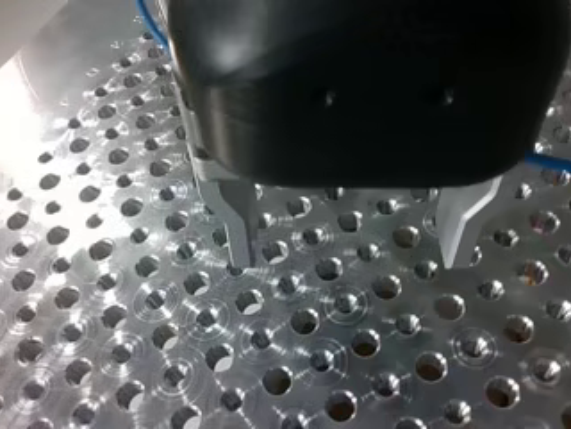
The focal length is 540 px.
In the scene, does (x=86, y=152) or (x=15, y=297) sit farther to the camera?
(x=86, y=152)

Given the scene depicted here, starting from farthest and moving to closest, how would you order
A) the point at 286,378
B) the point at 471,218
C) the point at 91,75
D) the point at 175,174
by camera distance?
1. the point at 91,75
2. the point at 175,174
3. the point at 286,378
4. the point at 471,218

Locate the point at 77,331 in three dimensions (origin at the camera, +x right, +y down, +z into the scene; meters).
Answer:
(-0.068, 0.039, 0.181)

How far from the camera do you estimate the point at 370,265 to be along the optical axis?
0.582ft

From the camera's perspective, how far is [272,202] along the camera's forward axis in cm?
19.8

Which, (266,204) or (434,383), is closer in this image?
(434,383)

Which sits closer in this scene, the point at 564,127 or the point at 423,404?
the point at 423,404

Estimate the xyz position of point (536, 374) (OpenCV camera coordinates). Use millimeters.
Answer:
(71, 45, 150)

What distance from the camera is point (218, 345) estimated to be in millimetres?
170

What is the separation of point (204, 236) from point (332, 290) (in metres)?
0.051

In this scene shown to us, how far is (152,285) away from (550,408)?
0.420 ft

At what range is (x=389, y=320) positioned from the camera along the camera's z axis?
16.5cm

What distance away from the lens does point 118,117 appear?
0.784 ft

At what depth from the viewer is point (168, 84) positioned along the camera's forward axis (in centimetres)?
24.6

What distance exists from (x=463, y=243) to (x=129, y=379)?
0.108 meters

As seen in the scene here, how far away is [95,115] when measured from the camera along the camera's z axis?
24.2 cm

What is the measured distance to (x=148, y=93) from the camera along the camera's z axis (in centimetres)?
24.4

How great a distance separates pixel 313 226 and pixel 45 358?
9.7cm

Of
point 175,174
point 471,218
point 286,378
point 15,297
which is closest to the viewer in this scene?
point 471,218

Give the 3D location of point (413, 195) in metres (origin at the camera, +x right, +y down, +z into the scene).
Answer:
(0.045, -0.007, 0.191)

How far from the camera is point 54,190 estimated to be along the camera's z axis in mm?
220

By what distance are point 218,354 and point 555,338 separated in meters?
0.100

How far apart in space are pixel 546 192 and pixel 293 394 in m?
0.108
